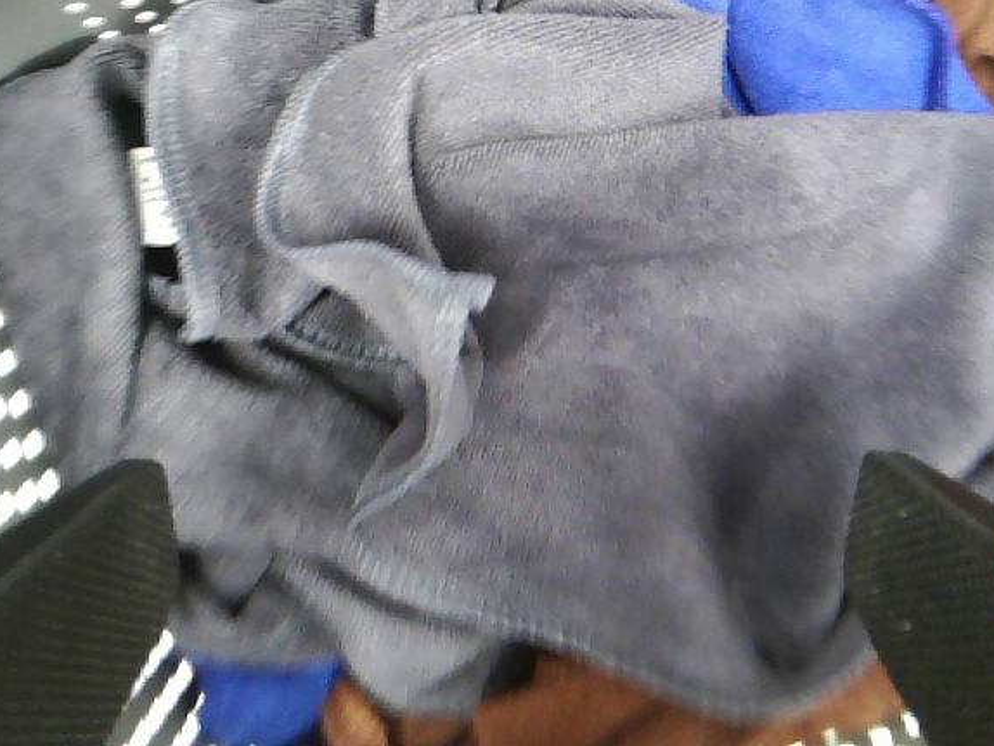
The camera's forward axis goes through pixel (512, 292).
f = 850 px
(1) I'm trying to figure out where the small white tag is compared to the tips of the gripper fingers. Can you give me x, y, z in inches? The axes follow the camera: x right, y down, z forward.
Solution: (-3.5, -1.9, 3.7)
